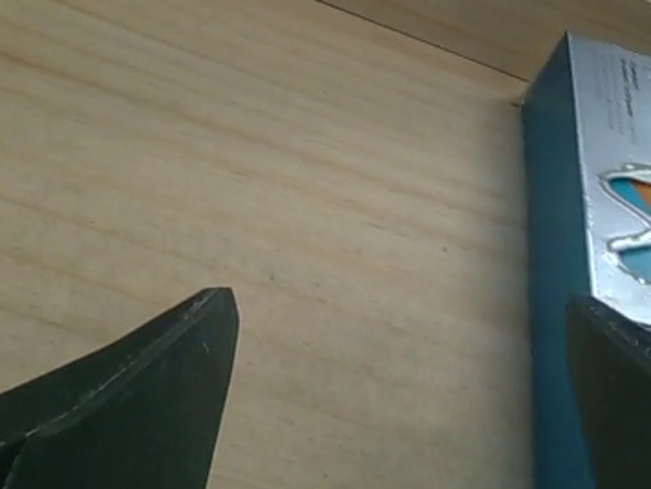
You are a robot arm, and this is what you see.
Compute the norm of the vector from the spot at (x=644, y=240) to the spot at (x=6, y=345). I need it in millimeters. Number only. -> 163
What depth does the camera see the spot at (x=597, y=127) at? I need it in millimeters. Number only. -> 209
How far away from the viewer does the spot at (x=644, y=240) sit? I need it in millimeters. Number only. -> 187
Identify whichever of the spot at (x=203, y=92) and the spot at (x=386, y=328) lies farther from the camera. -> spot at (x=203, y=92)
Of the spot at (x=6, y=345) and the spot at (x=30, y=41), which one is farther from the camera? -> spot at (x=30, y=41)
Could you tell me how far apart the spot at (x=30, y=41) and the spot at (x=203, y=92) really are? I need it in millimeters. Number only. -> 54
